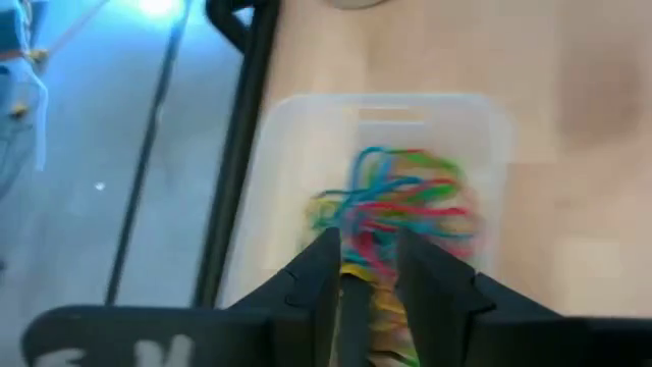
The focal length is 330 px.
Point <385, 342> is 2.6 centimetres above the table.
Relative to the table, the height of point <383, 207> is 3.2 centimetres.
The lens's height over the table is 23.8 centimetres.
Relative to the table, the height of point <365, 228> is 3.9 centimetres.
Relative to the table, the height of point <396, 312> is 2.9 centimetres.
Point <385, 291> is 3.4 centimetres above the table.
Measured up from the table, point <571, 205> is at 0.0 centimetres.
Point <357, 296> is 4.7 centimetres above the table.
